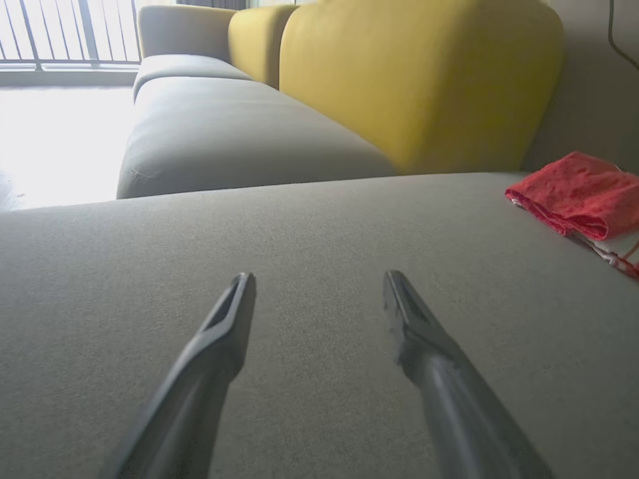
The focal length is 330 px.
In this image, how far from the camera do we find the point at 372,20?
824mm

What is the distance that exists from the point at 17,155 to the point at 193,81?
95.5 cm

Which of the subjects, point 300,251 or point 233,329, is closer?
point 233,329

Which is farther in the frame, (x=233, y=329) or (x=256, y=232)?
(x=256, y=232)

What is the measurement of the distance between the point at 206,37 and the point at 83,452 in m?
2.69

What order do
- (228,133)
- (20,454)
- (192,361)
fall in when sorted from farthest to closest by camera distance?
(228,133)
(20,454)
(192,361)

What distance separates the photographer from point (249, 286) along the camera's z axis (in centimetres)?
9.7

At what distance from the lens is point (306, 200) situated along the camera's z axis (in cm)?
39.9

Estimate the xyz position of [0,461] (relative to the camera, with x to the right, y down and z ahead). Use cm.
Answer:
(-15.3, 10.7, 14.6)

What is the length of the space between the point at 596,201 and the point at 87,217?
0.56 meters

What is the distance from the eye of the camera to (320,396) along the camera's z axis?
19.0 cm

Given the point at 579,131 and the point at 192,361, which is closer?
the point at 192,361

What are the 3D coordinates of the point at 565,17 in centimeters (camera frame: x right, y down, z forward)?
(53.9, -48.6, 67.3)

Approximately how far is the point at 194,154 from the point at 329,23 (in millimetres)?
732

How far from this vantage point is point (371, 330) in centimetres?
23.1

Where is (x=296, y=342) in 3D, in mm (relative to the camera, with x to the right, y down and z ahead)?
(-15, 69, 218)

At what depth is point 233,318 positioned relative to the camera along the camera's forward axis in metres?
0.08

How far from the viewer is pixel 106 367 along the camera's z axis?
0.19 m

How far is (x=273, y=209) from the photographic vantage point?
0.37 meters

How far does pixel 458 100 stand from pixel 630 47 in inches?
12.94

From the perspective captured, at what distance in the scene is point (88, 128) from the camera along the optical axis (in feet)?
5.92

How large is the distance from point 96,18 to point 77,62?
1.431 ft

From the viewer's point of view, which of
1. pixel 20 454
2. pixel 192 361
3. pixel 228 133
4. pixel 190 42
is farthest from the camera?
pixel 190 42
